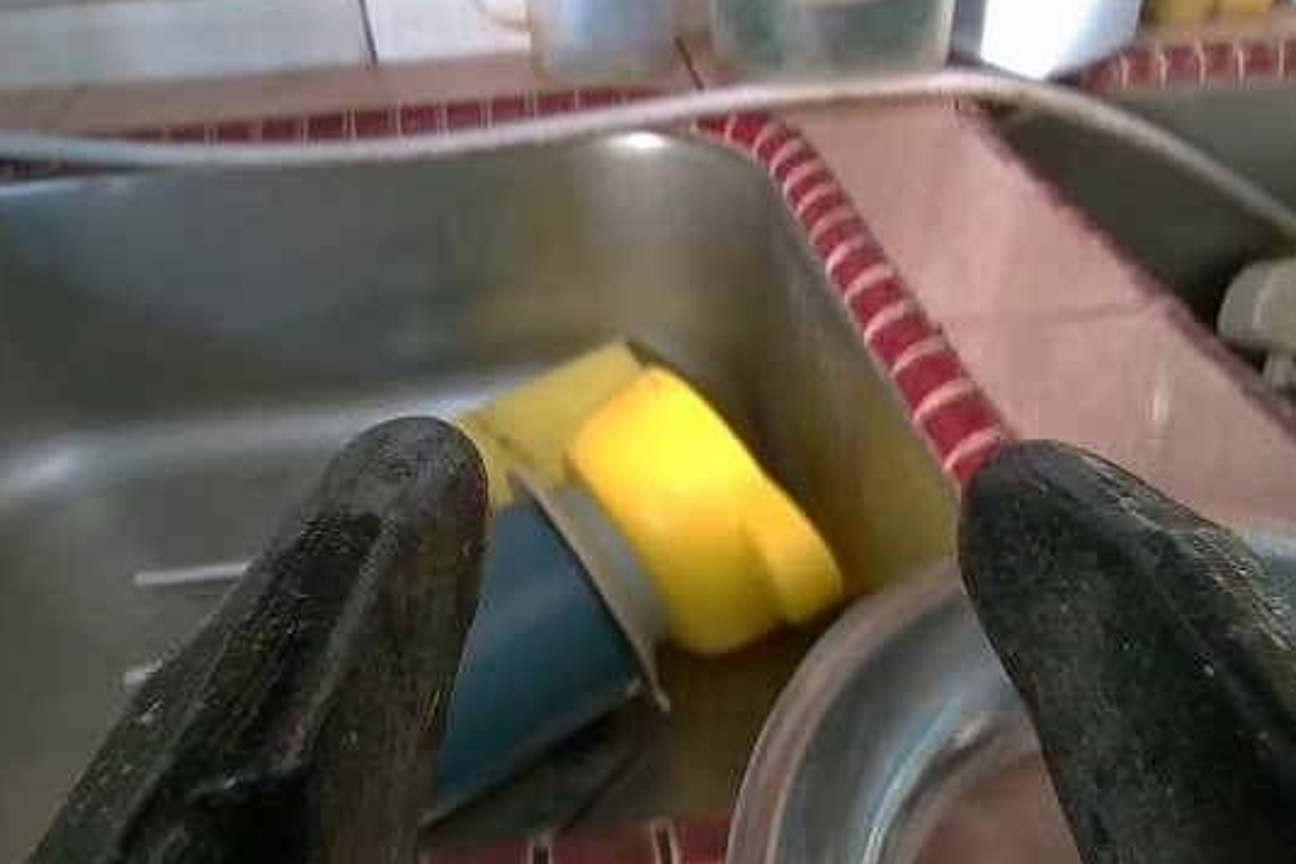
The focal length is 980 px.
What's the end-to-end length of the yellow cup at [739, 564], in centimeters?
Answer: 9.6
